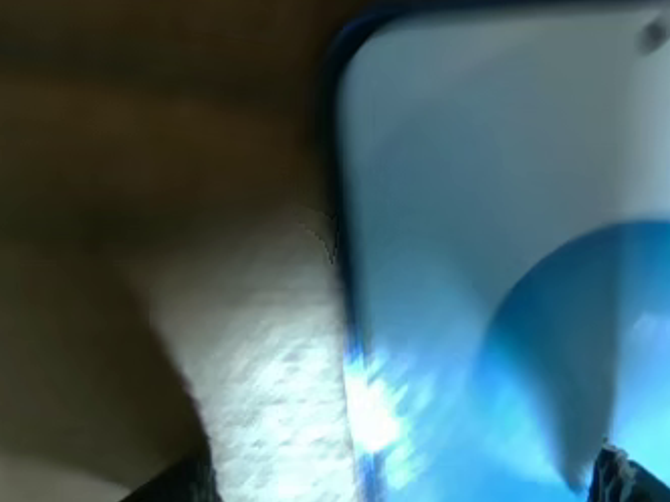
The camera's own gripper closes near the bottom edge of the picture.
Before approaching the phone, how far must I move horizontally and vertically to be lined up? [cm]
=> 2.6 centimeters to the right, then 4.9 centimeters up
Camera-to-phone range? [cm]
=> about 8.2 centimeters
